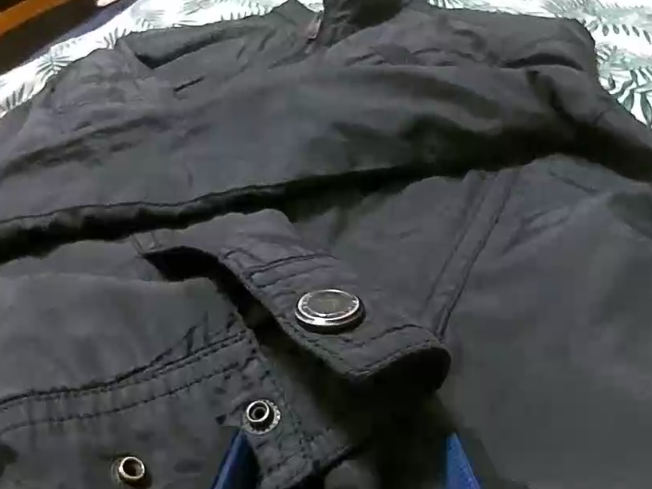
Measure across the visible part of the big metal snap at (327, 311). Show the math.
Real size ≈ 1.6 cm
Endpoints: (295, 311), (363, 311)
Size in the image = 363 − 295 = 68 px
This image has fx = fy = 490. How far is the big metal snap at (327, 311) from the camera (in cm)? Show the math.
Depth = focal length × real size ÷ size in the image = 490 × 1.6 ÷ 68 = 11.5 cm
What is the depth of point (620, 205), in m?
0.158
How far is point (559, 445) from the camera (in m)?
0.104
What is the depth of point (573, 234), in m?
0.154
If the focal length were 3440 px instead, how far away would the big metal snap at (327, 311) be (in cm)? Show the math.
Depth = focal length × real size ÷ size in the image = 3440 × 1.6 ÷ 68 = 80.9 cm
